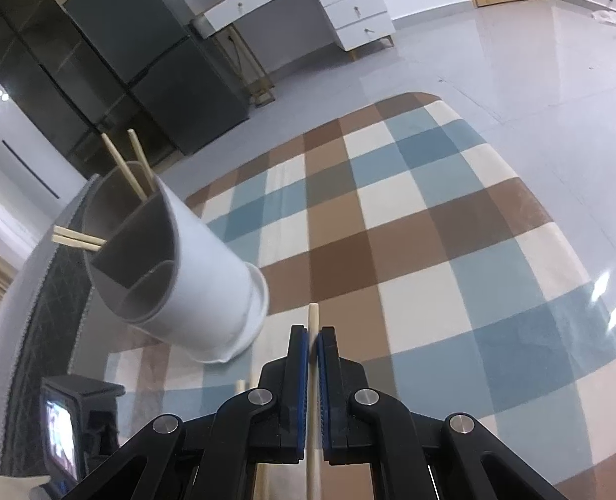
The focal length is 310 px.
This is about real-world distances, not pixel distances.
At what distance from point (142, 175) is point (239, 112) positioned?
1.663 meters

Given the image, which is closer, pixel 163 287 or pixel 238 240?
pixel 163 287

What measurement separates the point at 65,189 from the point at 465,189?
269.2 cm

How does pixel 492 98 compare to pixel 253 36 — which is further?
pixel 253 36

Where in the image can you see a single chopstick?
(313, 324)

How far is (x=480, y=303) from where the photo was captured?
0.657 feet

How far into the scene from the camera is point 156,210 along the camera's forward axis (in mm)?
223

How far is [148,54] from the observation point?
1.273m

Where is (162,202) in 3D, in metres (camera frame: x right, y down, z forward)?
(-0.115, -0.037, 0.220)

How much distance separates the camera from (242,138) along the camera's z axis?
61.68 inches

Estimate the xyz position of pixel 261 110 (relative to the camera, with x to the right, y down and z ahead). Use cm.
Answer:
(-28.2, -84.3, 170.7)

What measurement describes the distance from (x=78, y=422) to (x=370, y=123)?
45.8 cm

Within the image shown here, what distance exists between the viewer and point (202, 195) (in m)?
0.525

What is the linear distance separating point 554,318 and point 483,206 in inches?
4.85

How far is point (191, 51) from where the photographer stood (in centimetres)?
132.8

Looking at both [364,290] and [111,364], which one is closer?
[364,290]

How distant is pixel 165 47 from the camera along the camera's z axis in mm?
1271

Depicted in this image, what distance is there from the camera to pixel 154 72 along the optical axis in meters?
1.364
